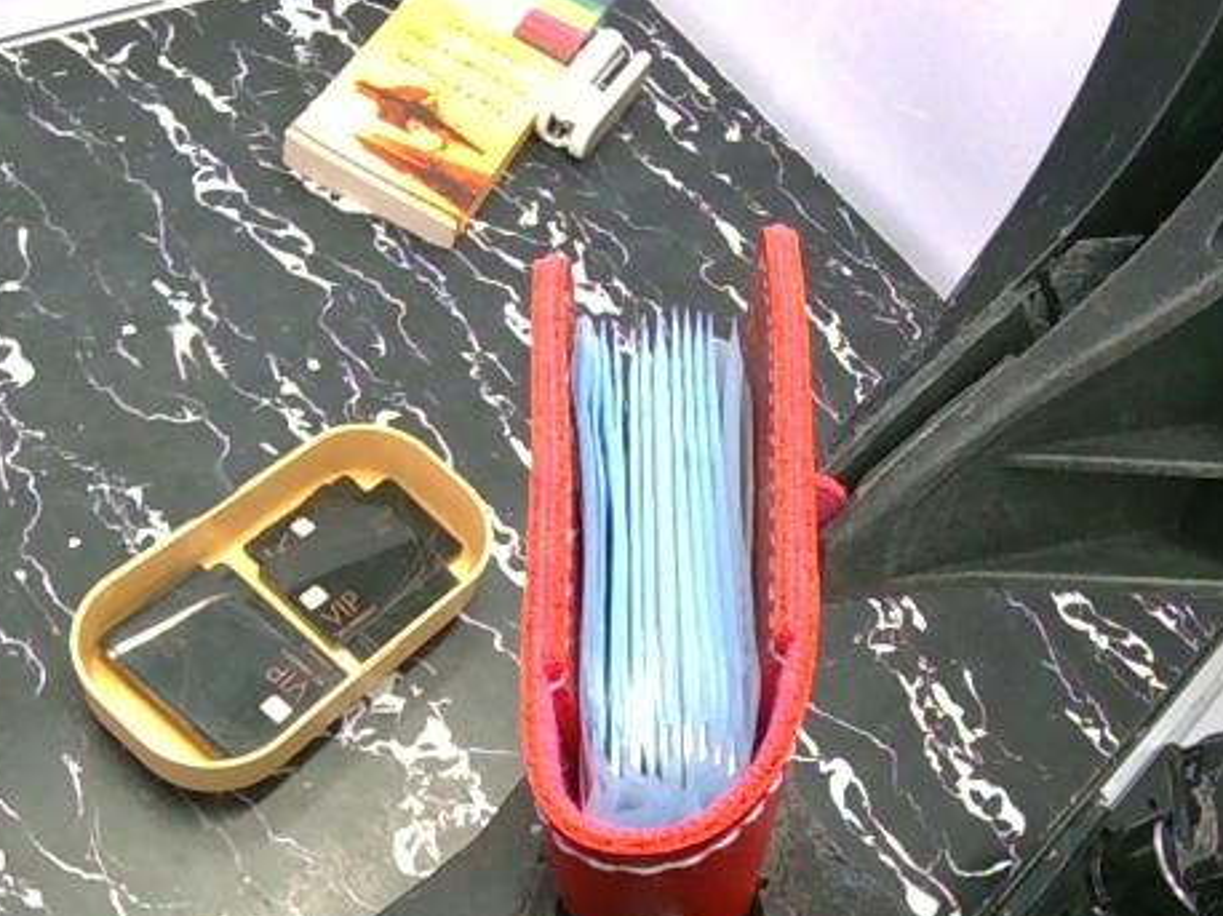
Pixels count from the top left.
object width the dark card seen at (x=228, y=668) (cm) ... 7.9
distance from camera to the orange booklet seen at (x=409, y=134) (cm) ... 67.8
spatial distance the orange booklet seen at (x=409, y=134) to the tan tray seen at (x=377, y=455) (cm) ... 22.9
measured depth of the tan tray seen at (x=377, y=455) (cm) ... 57.5
